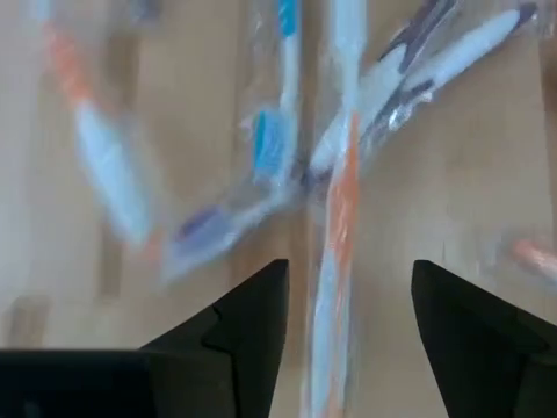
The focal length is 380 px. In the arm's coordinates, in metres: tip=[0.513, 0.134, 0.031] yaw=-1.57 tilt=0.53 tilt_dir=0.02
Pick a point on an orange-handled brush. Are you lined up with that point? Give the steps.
Orange-handled brush: pixel (339, 221)
Where the gripper would land: (342, 274)
Error right in the picture ≈ -0.001 m
Error up in the picture ≈ 0.020 m
Picture right, in the arm's axes = (cos(yaw), sin(yaw)) = (cos(-1.57), sin(-1.57)) = (0.001, -1.000)
Picture up, in the arm's axes = (-sin(yaw), cos(yaw)) = (1.000, 0.001)
Move = error right × picture right + error up × picture up = -0.001 × (0.001, -1.000) + 0.020 × (1.000, 0.001) = (0.020, 0.001) m
New position = tip + move = (0.513, 0.134) + (0.020, 0.001) = (0.533, 0.135) m
Distance to move = √(0.020² + 0.001²) = 0.02002 m
Lined up (within 0.02 m)? 0.02002 ≥ 0.02, so no
